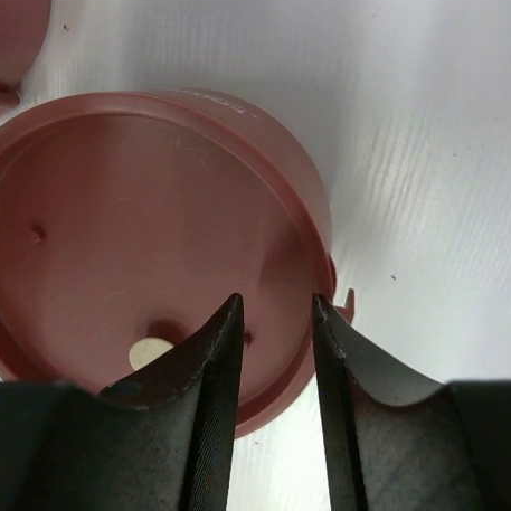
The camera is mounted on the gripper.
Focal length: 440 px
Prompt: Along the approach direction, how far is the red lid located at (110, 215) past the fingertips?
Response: Looks like 1.2 inches.

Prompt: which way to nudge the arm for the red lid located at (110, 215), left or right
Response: Left, I think.

